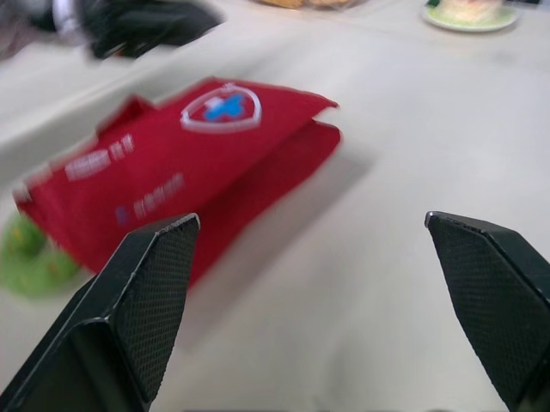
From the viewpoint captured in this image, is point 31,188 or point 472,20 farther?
point 472,20

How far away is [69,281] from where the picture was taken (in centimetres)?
22.8

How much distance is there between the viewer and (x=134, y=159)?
0.764 feet

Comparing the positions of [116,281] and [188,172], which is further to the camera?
[188,172]

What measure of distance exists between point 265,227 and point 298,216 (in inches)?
1.01

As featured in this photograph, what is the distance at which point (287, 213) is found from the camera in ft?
0.831

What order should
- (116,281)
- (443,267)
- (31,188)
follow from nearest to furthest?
(116,281) → (443,267) → (31,188)

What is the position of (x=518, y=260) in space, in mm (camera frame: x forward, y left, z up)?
(66, -48, -11)

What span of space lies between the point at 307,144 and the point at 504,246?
199 mm

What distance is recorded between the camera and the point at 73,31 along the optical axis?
27.6cm

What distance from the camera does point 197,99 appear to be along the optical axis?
0.873 feet

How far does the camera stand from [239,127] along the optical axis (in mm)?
239

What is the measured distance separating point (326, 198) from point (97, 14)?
0.772ft

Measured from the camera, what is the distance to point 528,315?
6.0 cm

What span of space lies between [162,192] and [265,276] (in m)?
0.084

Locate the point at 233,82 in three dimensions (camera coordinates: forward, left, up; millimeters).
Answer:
(275, 36, 100)

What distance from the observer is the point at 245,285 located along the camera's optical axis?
21.3 centimetres

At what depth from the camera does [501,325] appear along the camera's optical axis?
2.65 inches

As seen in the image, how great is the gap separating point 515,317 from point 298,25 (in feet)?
1.779

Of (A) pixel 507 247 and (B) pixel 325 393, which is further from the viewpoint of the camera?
(B) pixel 325 393

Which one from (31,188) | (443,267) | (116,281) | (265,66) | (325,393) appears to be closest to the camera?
(116,281)

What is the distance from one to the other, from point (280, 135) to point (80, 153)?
15.3 cm

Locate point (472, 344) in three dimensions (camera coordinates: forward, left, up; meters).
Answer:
(0.079, -0.046, -0.033)
